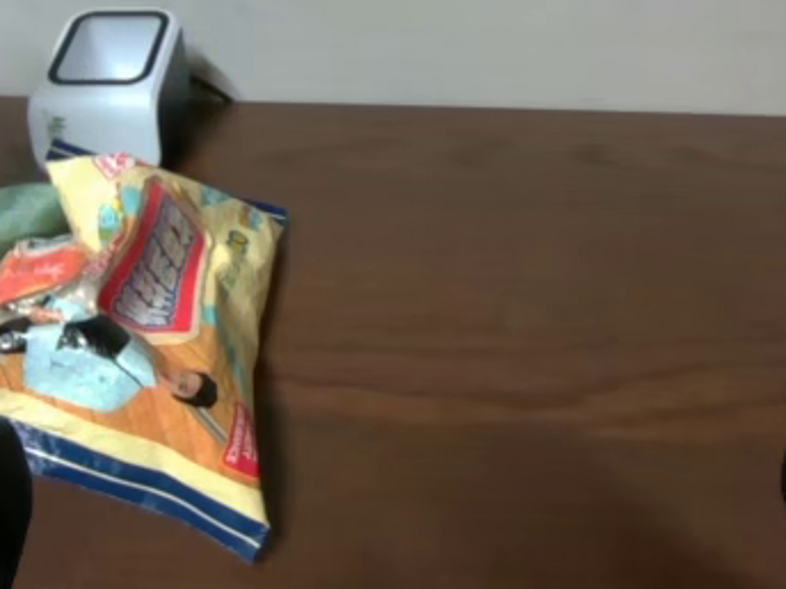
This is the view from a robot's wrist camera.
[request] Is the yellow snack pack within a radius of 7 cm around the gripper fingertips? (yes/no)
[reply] No
